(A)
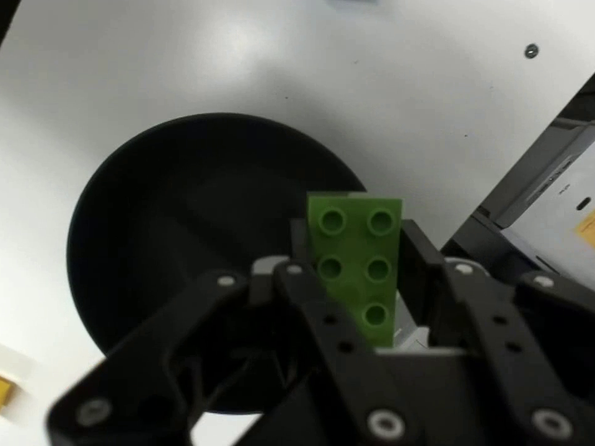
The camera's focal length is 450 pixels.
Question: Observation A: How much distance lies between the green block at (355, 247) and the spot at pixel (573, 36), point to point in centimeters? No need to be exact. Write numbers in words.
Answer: Twenty centimetres

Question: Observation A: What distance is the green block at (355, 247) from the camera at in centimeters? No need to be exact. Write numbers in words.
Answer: Sixteen centimetres

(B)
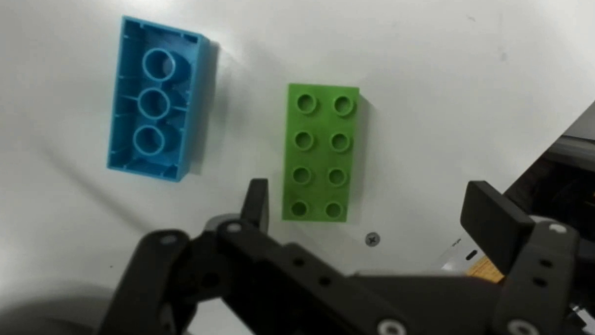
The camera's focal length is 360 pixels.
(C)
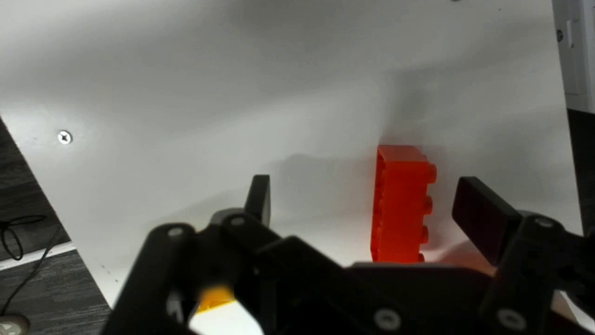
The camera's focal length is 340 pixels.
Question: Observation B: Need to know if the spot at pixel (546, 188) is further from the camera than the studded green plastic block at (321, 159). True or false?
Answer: True

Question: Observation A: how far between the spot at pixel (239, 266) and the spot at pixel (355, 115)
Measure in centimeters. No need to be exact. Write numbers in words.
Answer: Twelve centimetres

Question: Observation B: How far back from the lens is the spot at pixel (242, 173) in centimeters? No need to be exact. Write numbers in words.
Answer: Nineteen centimetres

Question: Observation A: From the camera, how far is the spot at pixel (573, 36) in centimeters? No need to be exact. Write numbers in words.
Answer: Twenty-seven centimetres

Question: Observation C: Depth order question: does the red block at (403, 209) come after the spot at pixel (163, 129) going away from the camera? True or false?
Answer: False

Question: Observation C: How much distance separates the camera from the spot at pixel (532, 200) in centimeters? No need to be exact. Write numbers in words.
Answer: Nineteen centimetres

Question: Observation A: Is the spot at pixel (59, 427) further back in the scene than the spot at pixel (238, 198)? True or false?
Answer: False

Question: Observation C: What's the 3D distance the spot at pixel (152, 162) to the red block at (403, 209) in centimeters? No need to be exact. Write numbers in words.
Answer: Fourteen centimetres

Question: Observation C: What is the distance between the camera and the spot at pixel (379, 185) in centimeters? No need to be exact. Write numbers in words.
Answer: Eighteen centimetres

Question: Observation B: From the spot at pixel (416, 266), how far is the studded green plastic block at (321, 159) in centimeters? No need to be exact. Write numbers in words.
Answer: Nine centimetres

